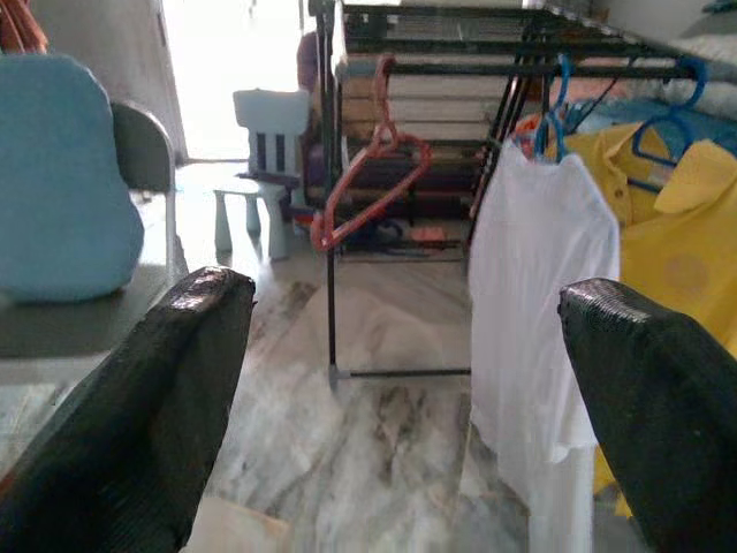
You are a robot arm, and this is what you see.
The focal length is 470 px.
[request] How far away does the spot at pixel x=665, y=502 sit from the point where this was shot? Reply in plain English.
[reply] Seen from the camera, the spot at pixel x=665, y=502 lies at a depth of 7.1 centimeters.
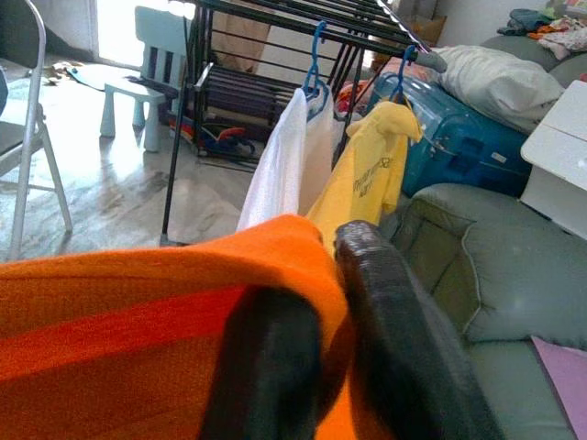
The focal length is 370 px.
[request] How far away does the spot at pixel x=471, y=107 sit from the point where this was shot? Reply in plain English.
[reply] Seen from the camera, the spot at pixel x=471, y=107 lies at a depth of 106.8 centimeters.
